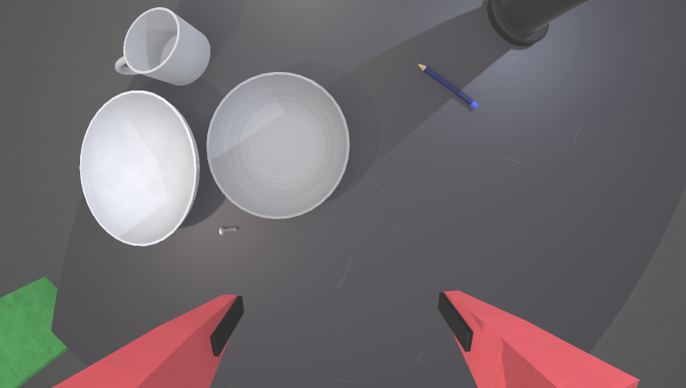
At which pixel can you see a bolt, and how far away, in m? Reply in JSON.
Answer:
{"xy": [226, 230], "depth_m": 0.404}

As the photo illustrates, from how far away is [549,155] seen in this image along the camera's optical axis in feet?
1.27

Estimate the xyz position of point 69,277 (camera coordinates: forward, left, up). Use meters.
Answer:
(0.434, 0.490, -0.150)

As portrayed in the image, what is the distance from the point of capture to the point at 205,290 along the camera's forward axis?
42.4cm

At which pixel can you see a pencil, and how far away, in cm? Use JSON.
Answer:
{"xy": [449, 86], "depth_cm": 37.1}

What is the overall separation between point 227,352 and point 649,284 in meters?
1.98

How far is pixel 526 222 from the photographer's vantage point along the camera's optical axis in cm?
39.9

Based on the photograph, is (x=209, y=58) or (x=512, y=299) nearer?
(x=209, y=58)

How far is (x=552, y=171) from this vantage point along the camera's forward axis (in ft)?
1.27

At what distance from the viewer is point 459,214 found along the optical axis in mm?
400

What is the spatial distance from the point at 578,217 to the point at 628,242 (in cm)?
13.8

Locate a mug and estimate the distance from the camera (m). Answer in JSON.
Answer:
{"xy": [158, 43], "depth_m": 0.360}

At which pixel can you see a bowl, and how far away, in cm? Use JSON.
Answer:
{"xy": [277, 145], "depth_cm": 39.1}

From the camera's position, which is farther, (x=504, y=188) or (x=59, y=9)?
(x=59, y=9)

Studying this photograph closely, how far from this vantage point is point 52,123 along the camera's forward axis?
114.4 cm

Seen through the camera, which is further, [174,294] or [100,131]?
[174,294]

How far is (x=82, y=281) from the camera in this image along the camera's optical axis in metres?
0.43

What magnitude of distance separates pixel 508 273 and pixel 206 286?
42.3 cm

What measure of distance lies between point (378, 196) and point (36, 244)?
193.5 centimetres

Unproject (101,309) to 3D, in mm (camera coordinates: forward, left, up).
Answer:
(439, 420, -202)

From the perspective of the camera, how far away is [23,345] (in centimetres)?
84.6
